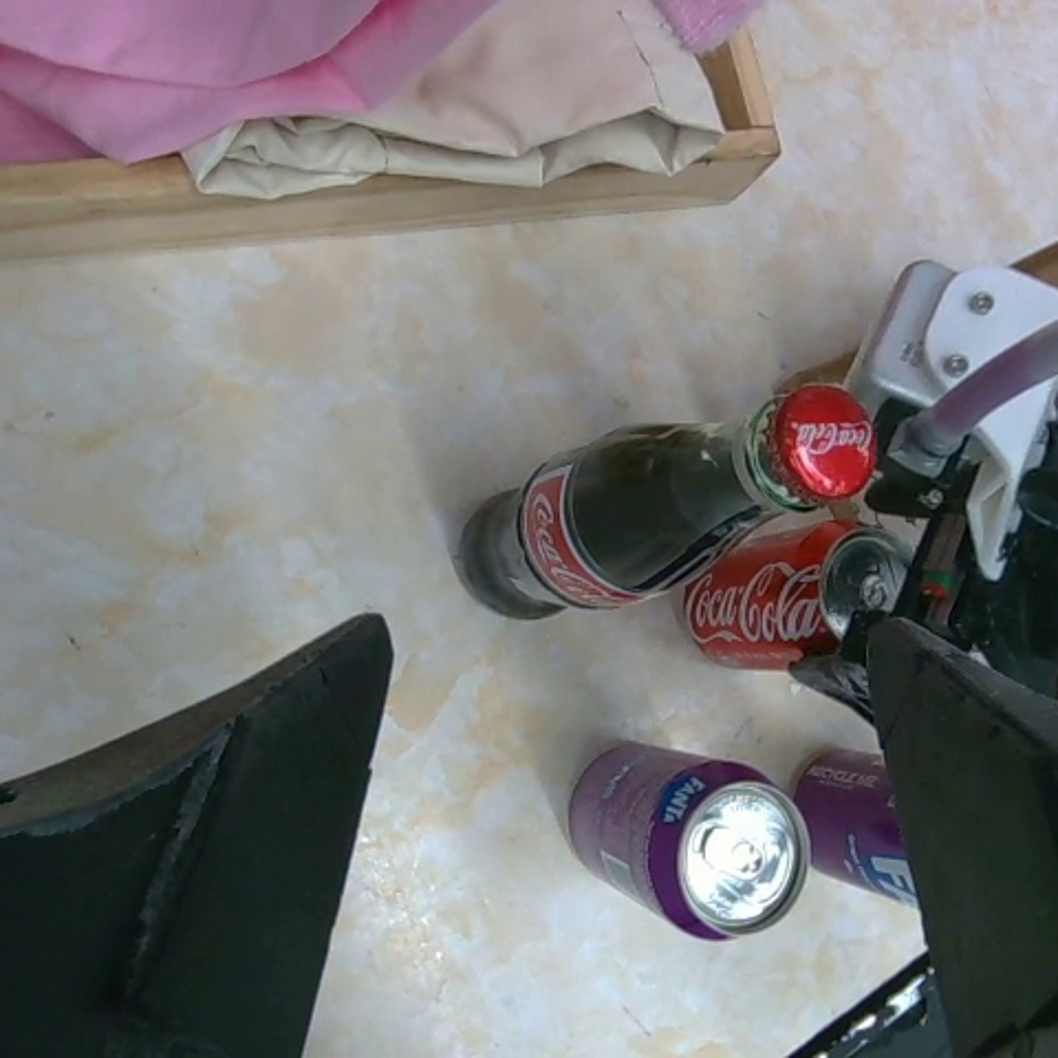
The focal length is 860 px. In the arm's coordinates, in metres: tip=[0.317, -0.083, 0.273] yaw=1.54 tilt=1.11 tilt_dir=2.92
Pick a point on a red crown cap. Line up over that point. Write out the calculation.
Red crown cap: pixel (825, 441)
Where the gripper would land: (434, 683)
Error right in the image ≈ 0.051 m
Error up in the image ≈ 0.046 m
Image right, in the arm's axes = (cos(yaw), sin(yaw)) = (cos(1.54), sin(1.54)) = (0.031, 1.000)
Image up, in the arm's axes = (-sin(yaw), cos(yaw)) = (-1.000, 0.031)
Move = error right * image right + error up * image up = 0.051 * (0.031, 1.000) + 0.046 * (-1.000, 0.031) = (-0.044, 0.052) m
Goal = tip + move = (0.317, -0.083) + (-0.044, 0.052) = (0.273, -0.031) m
Distance to move = sqrt((-0.044)^2 + 0.052^2) = 0.068 m
Lined up before moving (within 0.02 m)? 0.068 >= 0.02, so no
